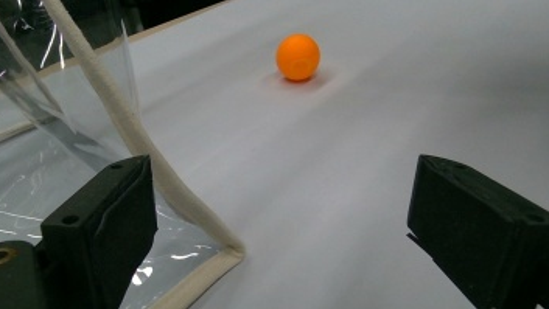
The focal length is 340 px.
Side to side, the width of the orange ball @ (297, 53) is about 0.039 metres.
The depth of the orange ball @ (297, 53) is 0.297 metres.
